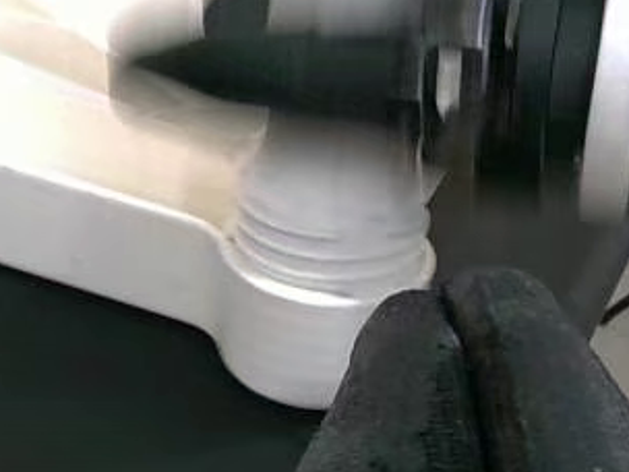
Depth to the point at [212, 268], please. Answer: approximately 24.8 centimeters
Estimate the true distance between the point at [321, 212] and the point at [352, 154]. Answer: approximately 1.9 centimeters
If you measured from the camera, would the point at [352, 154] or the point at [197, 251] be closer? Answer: the point at [352, 154]
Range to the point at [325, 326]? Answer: approximately 22.5 centimeters
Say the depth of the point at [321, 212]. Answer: approximately 21.4 centimeters
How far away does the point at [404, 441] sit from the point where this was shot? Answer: approximately 6.5 centimeters
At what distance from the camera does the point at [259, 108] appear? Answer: approximately 19.5 centimeters
